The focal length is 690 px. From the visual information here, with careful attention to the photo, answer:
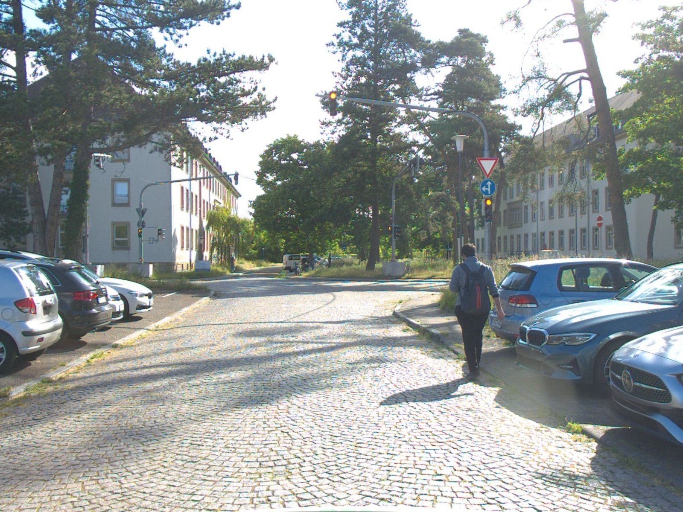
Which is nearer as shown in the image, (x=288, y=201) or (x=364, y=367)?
(x=364, y=367)

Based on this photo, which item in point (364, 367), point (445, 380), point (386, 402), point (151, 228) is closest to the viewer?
point (386, 402)

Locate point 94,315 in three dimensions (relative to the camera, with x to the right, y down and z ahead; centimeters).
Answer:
(-429, 98, 1191)

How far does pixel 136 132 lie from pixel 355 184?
2401cm

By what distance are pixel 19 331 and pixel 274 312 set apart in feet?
33.7

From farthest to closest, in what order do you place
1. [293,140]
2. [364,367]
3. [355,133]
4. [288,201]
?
[288,201] → [293,140] → [355,133] → [364,367]

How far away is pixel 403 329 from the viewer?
15.1 m

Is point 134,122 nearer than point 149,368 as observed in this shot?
No

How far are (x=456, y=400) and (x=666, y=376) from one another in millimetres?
2521

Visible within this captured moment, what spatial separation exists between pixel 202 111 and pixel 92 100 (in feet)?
14.3

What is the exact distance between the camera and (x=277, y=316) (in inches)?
698

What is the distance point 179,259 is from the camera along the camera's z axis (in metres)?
61.0

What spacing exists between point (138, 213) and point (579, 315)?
174 feet

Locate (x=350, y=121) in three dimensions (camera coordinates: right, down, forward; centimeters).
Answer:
(71, -1020, 5497)

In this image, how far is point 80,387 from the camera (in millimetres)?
8439

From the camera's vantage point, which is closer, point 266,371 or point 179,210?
point 266,371

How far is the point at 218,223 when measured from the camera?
7632cm

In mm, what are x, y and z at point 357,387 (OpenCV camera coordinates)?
(194, 1474, 8137)

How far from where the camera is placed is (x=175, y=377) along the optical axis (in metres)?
8.94

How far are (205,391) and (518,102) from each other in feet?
83.8

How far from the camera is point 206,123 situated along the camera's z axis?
1055 inches

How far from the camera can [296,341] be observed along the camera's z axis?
12549mm

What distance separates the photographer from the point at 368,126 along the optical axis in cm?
5075
